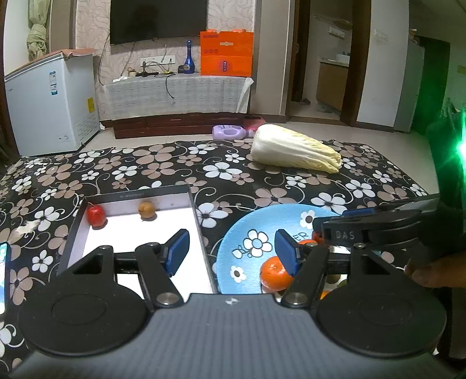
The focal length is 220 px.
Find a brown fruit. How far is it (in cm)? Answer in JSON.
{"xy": [146, 210], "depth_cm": 30.2}
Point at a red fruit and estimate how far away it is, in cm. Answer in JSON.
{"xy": [96, 216], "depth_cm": 27.6}
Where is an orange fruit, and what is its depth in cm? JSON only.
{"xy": [274, 274], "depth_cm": 20.7}
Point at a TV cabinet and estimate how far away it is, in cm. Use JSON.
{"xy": [178, 96], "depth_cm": 159.9}
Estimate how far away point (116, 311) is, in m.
0.048
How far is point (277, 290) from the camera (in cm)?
21.1
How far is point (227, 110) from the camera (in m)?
1.726
